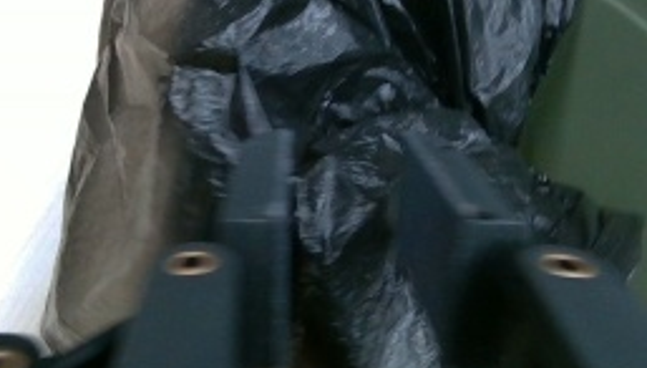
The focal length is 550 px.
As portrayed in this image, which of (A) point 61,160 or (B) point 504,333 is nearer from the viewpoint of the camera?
(B) point 504,333

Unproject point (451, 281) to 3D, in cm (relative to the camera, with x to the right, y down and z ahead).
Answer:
(1.8, 1.4, 8.1)

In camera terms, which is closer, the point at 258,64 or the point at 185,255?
the point at 185,255

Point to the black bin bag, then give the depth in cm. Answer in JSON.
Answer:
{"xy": [356, 26], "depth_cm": 15.6}

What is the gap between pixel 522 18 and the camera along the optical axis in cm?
17.7

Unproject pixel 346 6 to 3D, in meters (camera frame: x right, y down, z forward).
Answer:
(0.007, -0.052, 0.158)

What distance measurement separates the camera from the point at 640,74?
241 mm

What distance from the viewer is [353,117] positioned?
0.473 feet

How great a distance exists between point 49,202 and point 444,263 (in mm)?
275

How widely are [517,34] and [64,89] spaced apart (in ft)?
0.90

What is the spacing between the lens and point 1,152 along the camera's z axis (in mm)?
304

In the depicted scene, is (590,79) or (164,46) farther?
(590,79)

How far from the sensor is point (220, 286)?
0.212 ft

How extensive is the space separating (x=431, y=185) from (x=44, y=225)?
0.27 meters

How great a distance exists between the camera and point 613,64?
248mm

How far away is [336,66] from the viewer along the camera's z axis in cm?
14.6

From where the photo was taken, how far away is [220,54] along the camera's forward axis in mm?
135

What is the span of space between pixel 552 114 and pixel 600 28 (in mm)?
47
